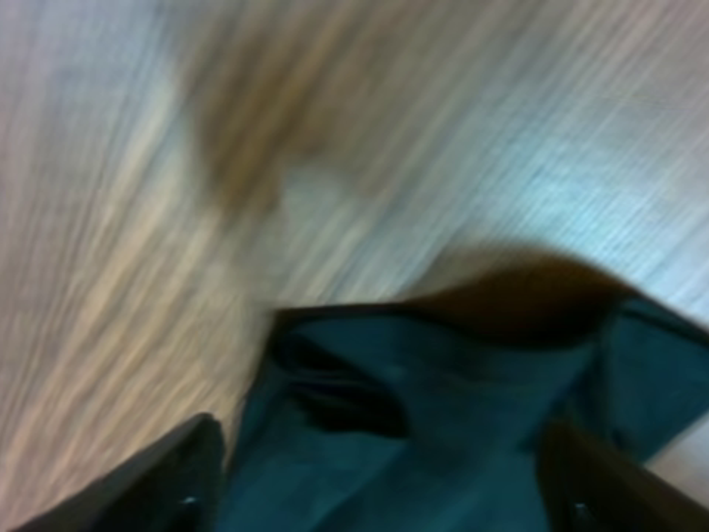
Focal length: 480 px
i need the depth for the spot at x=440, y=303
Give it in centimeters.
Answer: 17.2
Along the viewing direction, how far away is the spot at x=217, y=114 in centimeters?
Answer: 13.6
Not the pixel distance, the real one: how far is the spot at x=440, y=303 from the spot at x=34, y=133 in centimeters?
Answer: 13.5
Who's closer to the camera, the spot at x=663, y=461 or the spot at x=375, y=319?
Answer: spot at x=375, y=319
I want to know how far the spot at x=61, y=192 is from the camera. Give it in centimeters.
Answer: 14.5
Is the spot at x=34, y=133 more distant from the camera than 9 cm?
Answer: Yes
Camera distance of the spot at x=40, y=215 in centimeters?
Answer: 14.9
